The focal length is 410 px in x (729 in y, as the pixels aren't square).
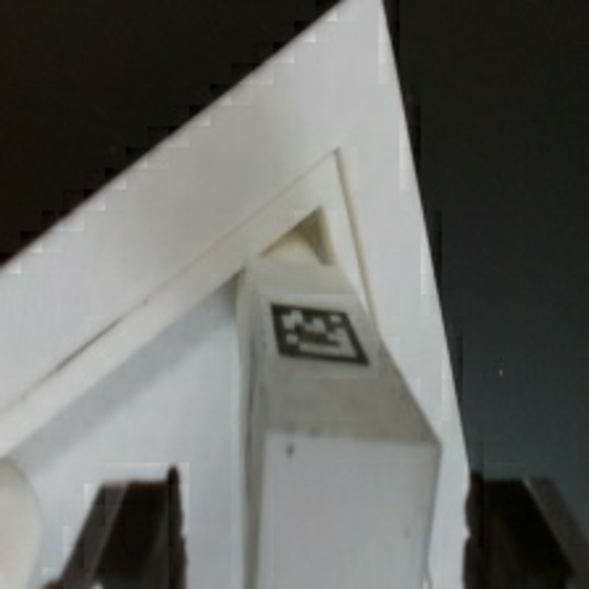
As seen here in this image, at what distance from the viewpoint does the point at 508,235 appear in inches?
6.86

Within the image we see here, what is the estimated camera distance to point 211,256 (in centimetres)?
12.6

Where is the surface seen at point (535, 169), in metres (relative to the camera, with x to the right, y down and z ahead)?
(0.097, -0.028, 0.172)

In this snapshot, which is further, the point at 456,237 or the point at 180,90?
the point at 456,237

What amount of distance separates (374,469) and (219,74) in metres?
0.104

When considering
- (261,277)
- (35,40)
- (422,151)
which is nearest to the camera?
(261,277)

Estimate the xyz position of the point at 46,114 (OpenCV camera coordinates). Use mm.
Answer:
(-84, -33, 138)

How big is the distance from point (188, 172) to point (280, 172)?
0.089 ft

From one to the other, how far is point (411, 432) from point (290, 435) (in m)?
0.022

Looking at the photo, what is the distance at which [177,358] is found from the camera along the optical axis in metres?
0.156

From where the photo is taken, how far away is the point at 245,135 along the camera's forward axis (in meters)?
0.122

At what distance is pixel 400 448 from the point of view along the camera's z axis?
69 mm

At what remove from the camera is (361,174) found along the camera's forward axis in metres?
0.129

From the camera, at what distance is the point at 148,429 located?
158 millimetres

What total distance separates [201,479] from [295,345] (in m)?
0.093

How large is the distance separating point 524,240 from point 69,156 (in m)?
0.176

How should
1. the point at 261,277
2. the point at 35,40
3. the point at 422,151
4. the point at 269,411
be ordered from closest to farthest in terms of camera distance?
the point at 269,411, the point at 261,277, the point at 35,40, the point at 422,151

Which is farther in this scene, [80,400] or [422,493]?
[80,400]

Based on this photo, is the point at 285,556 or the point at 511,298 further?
the point at 511,298

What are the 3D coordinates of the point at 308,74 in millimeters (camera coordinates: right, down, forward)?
(3, -36, 123)

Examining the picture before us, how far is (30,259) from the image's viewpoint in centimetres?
11.9

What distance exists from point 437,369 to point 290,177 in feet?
0.211

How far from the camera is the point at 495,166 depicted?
168 millimetres
